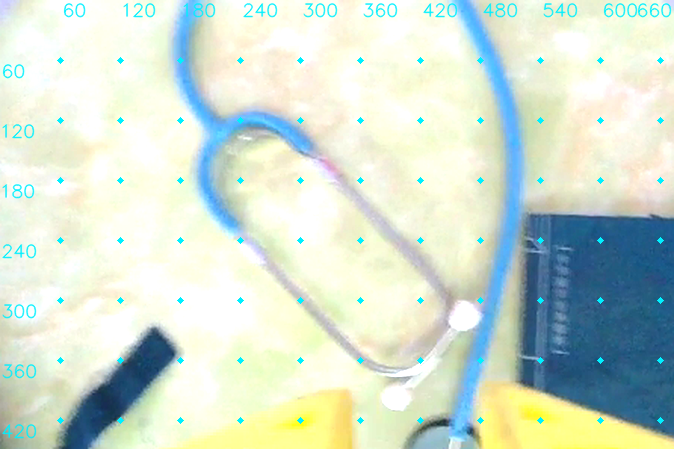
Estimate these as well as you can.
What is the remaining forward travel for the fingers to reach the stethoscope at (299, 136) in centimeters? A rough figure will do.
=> approximately 24cm
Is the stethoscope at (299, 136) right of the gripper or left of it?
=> left
